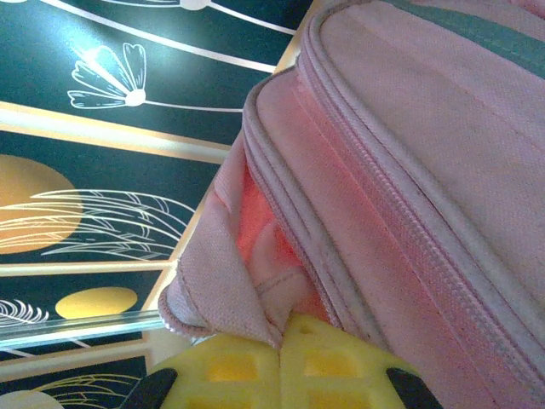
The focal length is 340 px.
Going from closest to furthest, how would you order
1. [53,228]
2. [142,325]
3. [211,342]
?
[211,342] → [53,228] → [142,325]

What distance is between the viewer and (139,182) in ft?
1.811

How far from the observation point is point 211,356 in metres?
0.070

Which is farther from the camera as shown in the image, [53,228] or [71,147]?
[53,228]

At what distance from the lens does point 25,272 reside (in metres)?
0.627

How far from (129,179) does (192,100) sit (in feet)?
0.567

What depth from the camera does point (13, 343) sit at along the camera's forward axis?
0.752m

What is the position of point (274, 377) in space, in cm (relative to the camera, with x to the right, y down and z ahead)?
(0.0, 3.1, 6.1)

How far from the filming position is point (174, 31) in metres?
0.388

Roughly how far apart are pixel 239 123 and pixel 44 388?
2.417 ft

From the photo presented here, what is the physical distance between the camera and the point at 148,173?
1.778 feet

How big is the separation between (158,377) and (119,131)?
46.6 cm

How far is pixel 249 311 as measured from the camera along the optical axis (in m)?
0.077

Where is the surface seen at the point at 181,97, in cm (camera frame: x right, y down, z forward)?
(-12.3, -15.1, 45.7)

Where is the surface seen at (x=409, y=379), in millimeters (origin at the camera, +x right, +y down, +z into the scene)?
(24, 30, 59)

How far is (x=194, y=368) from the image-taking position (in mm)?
64

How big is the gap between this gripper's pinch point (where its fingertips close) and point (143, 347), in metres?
0.943

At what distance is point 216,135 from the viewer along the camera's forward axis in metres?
0.530

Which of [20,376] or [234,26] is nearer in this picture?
[234,26]

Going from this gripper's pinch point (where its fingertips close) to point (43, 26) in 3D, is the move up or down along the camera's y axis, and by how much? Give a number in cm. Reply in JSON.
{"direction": "up", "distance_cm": 21.9}

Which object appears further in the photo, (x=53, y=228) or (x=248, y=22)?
(x=53, y=228)

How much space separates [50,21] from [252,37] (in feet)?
0.720

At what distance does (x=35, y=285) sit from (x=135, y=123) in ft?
1.468

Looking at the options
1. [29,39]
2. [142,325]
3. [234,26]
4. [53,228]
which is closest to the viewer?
[29,39]

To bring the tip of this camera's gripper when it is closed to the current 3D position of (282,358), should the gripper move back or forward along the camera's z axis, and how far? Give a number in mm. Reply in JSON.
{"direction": "back", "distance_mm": 26}

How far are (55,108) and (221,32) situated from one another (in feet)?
0.734

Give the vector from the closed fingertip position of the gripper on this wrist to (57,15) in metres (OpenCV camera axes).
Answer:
(-0.219, -0.229, 0.244)
